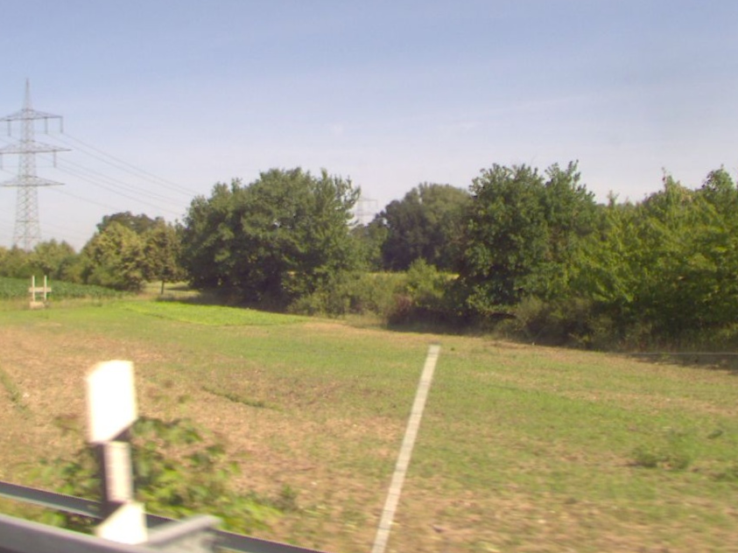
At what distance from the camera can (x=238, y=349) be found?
30.1 m

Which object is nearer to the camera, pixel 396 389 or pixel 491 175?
pixel 396 389

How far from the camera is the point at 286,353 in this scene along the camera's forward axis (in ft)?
92.3

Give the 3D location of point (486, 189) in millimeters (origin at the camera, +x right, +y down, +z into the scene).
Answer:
(5019, -3636, 37997)

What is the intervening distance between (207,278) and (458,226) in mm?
28848

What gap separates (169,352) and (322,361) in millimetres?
6963

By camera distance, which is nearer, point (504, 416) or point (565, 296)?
point (504, 416)

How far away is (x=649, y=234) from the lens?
102ft

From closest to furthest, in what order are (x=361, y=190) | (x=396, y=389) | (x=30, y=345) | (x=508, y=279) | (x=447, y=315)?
(x=396, y=389) < (x=30, y=345) < (x=508, y=279) < (x=447, y=315) < (x=361, y=190)

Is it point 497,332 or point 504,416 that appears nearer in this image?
point 504,416

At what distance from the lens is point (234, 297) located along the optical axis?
59.6 meters

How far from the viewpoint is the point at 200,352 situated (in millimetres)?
29174

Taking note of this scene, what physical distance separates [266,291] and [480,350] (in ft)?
99.1

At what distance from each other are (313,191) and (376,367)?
33.1 metres

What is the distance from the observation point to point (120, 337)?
35.7 meters

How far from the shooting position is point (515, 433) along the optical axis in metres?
13.2

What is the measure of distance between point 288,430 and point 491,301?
24.3 meters

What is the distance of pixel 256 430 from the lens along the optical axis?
1319 centimetres

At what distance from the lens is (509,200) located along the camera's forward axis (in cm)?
3954

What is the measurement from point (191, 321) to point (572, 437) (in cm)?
3544

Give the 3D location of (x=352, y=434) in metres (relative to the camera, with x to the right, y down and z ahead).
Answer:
(-0.28, 2.32, 13.19)

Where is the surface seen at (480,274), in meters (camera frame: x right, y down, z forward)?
(4.88, -0.11, 38.86)

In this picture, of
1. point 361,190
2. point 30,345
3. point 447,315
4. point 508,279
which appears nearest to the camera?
point 30,345
